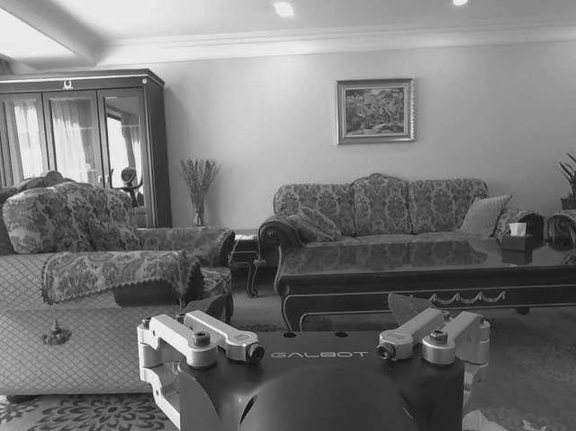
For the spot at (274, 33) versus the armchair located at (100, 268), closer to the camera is the armchair located at (100, 268).
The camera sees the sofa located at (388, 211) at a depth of 3.43 meters.
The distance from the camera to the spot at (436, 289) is 1.69 meters.
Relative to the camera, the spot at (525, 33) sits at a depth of 3.58 meters.
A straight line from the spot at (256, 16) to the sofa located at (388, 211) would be 2.22 meters long.
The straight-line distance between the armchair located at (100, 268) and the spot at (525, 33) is 4.37 meters.
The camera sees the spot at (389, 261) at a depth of 1.92 meters.
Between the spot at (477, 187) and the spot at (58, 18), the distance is 4.17 meters.
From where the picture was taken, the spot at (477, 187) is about 3.40 meters away.
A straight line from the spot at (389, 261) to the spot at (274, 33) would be 2.80 meters long.
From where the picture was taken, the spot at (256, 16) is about 3.31 meters away.
